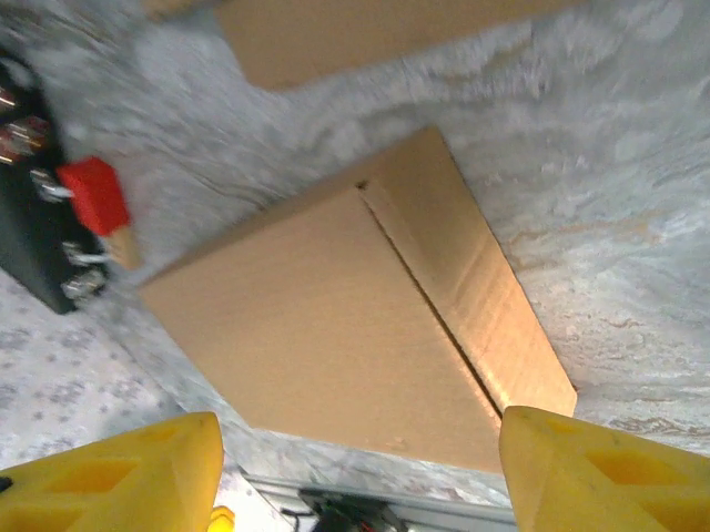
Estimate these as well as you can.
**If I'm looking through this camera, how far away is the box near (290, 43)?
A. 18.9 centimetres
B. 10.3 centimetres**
A

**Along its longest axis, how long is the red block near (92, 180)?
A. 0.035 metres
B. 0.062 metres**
B

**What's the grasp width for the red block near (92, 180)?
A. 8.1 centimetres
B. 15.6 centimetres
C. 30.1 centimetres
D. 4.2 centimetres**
D

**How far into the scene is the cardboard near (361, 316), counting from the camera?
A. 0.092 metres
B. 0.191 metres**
B

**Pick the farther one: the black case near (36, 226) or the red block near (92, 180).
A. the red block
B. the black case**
B

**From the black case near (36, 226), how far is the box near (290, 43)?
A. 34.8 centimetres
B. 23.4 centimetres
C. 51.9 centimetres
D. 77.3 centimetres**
A

